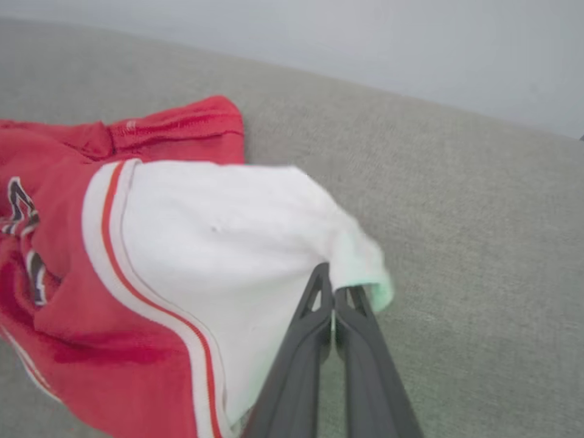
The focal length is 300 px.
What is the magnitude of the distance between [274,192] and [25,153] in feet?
0.617

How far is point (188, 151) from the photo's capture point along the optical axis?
23.6 centimetres

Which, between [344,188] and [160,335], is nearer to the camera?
[160,335]

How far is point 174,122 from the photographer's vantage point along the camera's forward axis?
0.237m

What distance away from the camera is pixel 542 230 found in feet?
0.693

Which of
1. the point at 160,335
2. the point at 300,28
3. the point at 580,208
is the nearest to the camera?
the point at 160,335

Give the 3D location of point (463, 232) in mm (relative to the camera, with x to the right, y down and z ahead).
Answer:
(130, 11, 213)

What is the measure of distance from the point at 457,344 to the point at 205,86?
0.324 m

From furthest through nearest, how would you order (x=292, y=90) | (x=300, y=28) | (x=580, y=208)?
(x=300, y=28) → (x=292, y=90) → (x=580, y=208)

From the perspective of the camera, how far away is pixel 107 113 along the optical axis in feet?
1.014

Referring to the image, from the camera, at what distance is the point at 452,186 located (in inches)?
9.24

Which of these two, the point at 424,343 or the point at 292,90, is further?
the point at 292,90

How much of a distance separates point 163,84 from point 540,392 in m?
0.414

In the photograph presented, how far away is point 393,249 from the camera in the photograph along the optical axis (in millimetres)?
209

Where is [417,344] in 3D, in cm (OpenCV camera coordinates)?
(7.7, 7.8, 17.7)

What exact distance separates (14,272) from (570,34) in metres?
0.559

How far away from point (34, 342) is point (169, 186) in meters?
0.098

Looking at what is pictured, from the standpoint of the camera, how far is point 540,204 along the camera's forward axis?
224 mm

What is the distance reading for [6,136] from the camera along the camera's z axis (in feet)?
0.738

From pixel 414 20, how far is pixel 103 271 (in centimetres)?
43.0

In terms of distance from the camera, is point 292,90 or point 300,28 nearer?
point 292,90

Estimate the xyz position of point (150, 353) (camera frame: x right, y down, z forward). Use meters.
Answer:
(-0.069, 0.066, 0.152)

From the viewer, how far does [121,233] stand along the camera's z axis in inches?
5.77
